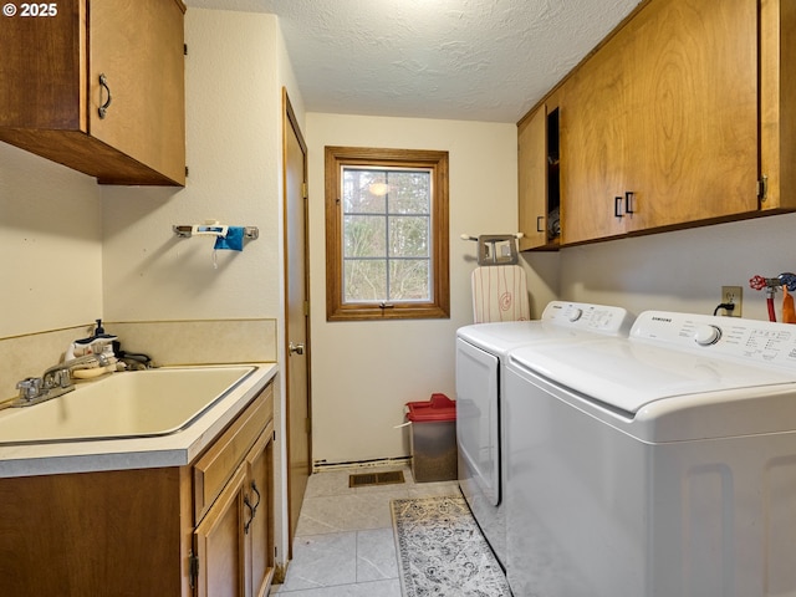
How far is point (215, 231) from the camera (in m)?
1.456
